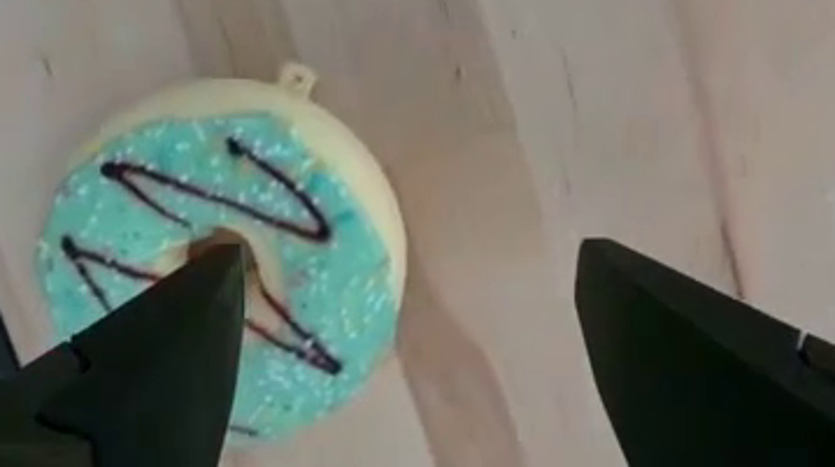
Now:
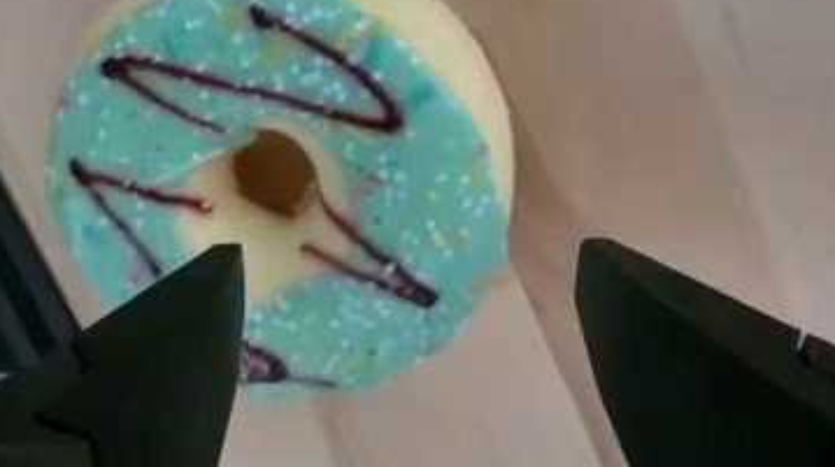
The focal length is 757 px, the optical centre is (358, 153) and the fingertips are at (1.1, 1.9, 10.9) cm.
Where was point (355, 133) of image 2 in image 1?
[294, 239]
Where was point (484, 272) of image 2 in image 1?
[377, 351]
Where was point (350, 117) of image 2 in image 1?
[292, 227]
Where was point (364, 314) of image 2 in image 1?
[285, 377]
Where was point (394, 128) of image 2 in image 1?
[323, 239]
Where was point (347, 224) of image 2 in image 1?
[280, 306]
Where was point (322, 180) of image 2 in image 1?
[263, 271]
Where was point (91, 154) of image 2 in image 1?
[82, 234]
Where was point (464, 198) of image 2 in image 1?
[368, 295]
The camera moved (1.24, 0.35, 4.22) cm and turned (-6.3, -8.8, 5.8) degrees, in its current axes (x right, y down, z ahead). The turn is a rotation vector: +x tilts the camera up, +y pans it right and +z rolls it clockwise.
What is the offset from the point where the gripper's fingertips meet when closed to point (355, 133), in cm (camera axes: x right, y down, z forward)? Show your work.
Match in image 1: (294, 239)
Lens distortion: small
Corrected for the turn = (294, 239) rotated by (6.3, 8.8, -5.8) degrees = (415, 155)
Parallax in x = 415 − 355 = 60 px
Pixels from centre = 415 − 358 = 57 px
Depth = (focal length × move right − pixels from centre × move ahead) / parallax = (757 × 1.24 − 57 × 4.22) / 60 = (938.68 − 240.54) / 60 = 698.14 / 60 = 11.6 cm
Right of the camera = (x − centre x) × depth / focal length = (355 − 358) × 11.6 / 757 = 0.0 cm
Down from the camera = (y − centre y) × depth / focal length = (133 − 153) × 11.6 / 757 = -0.3 cm
From the fingertips = (right, down, depth) − fingertips = (0.0, -0.3, 11.6) − (1.1, 1.9, 10.9) = (-1.1, -2.2, 0.7) cm
Is that point where the fingertips would close? maybe
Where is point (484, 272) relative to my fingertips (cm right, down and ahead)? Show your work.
Match in image 1: (377, 351)
Lens distortion: small
Corrected for the turn = (377, 351) rotated by (6.3, 8.8, -5.8) degrees = (509, 258)
Parallax in x = 509 − 484 = 25 px
Pixels from centre = 509 − 358 = 151 px
Depth = (focal length × move right − pixels from centre × move ahead) / parallax = (757 × 1.24 − 151 × 4.22) / 25 = (938.68 − 637.22) / 25 = 301.46 / 25 = 12.1 cm
Right of the camera = (x − centre x) × depth / focal length = (484 − 358) × 12.1 / 757 = 2.0 cm
Down from the camera = (y − centre y) × depth / focal length = (272 − 153) × 12.1 / 757 = 1.9 cm
From the fingertips = (right, down, depth) − fingertips = (2.0, 1.9, 12.1) − (1.1, 1.9, 10.9) = (0.9, 0.0, 1.2) cm
Is that point where the fingertips would close? maybe
